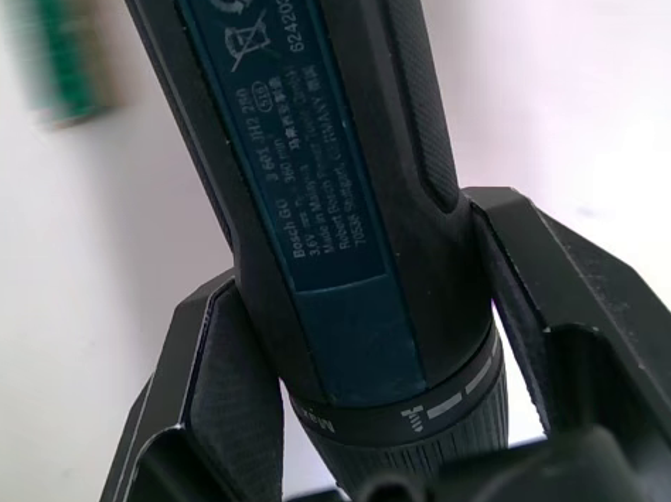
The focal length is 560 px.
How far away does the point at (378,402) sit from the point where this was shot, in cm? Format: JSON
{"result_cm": 7.9}
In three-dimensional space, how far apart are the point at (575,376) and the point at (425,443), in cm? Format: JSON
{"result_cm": 2.8}
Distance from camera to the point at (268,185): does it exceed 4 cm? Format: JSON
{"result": true}
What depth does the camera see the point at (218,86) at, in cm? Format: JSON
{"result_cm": 6.0}
